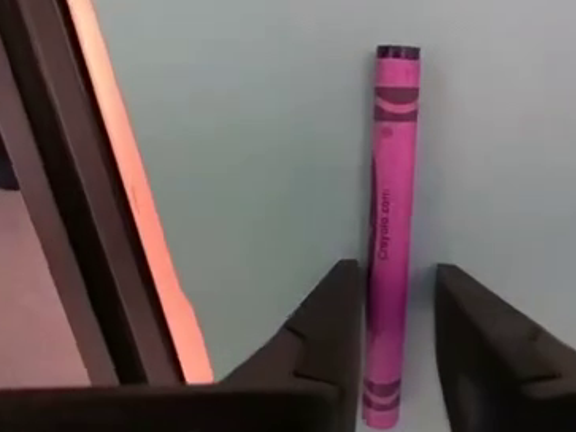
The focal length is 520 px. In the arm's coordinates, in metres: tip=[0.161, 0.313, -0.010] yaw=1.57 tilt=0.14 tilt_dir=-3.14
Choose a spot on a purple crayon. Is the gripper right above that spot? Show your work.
Purple crayon: at (387, 183)
Where the gripper would land: (398, 284)
Error right in the image ≈ -0.003 m
Error up in the image ≈ 0.024 m
Image right, in the arm's axes = (cos(yaw), sin(yaw)) = (cos(1.57), sin(1.57)) = (0.001, 1.000)
Image up, in the arm's axes = (-sin(yaw), cos(yaw)) = (-1.000, 0.001)
Move = error right * image right + error up * image up = -0.003 * (0.001, 1.000) + 0.024 * (-1.000, 0.001) = (-0.024, -0.003) m
Target = tip + move = (0.161, 0.313) + (-0.024, -0.003) = (0.137, 0.310) m
Distance to move = sqrt((-0.024)^2 + (-0.003)^2) = 0.024 m
Lined up (within 0.02 m)? 0.024 >= 0.02, so no
